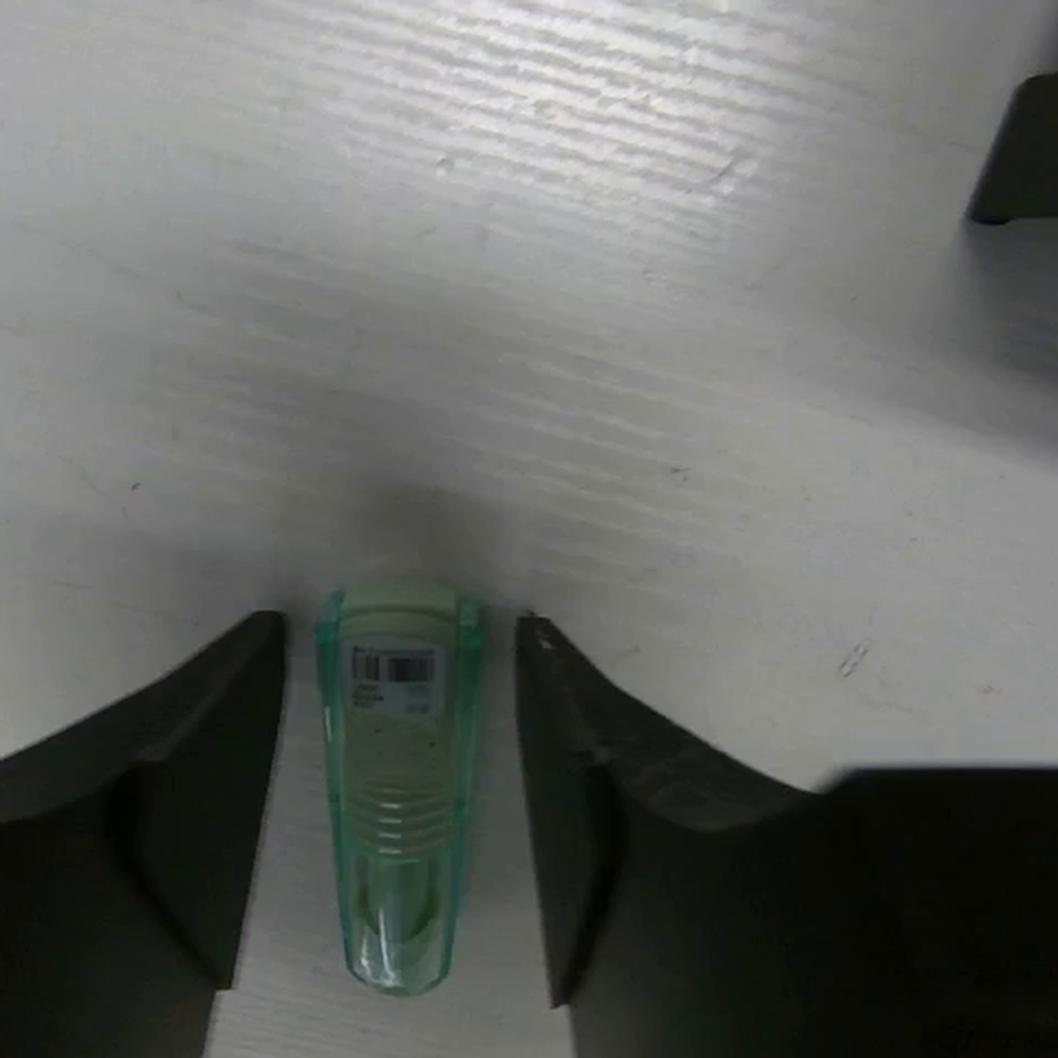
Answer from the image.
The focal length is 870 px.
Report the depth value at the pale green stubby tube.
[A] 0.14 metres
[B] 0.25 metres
A

